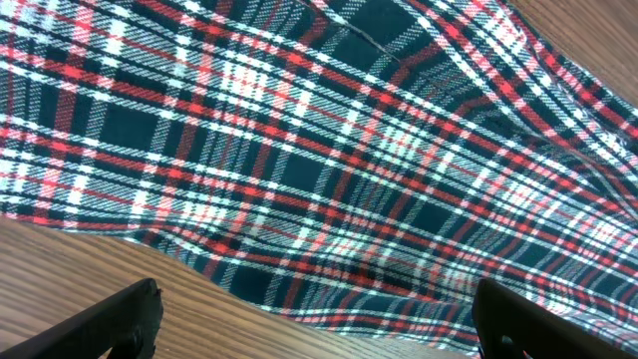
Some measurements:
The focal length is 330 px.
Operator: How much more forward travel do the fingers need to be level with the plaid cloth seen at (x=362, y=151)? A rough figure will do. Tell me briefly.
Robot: Something like 11 centimetres.
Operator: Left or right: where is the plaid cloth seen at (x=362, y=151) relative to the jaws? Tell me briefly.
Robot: Should be right.
